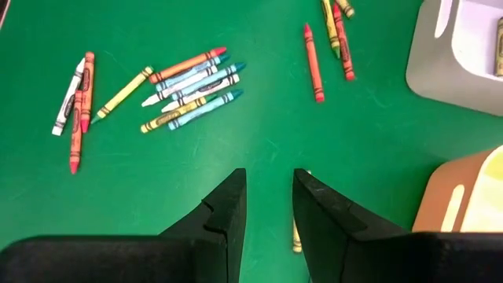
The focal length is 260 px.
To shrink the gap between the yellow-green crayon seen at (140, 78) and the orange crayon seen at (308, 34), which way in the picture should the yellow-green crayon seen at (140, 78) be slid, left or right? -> right
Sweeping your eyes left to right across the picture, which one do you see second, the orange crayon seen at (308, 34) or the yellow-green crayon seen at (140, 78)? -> the orange crayon
